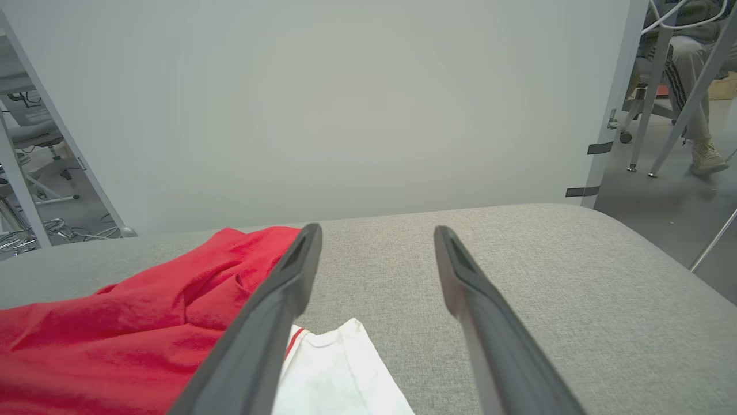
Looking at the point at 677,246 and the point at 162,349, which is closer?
the point at 162,349

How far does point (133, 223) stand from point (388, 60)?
81.5 centimetres

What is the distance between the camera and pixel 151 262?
38.4 cm

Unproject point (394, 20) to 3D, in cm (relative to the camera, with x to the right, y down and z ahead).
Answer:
(4.6, -31.6, 47.2)

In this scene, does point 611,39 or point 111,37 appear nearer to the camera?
point 611,39

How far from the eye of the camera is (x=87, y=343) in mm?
233

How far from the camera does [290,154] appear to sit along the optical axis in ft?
2.029

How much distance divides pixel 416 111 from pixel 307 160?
25.4 cm

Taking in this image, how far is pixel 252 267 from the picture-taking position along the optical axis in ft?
0.960

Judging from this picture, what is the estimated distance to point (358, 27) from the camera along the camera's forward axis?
484 mm

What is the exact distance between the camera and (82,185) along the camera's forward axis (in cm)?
210.0

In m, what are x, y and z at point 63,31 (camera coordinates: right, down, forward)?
(-0.624, -0.359, 0.533)

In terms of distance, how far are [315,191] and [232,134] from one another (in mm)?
217

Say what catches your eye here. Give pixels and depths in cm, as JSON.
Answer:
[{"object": "plain white panel", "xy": [345, 104], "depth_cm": 55.1}]

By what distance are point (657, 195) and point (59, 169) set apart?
3.749 meters

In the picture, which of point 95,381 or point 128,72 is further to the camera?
point 128,72

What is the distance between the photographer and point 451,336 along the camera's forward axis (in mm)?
235

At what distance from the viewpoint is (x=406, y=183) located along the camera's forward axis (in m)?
0.621
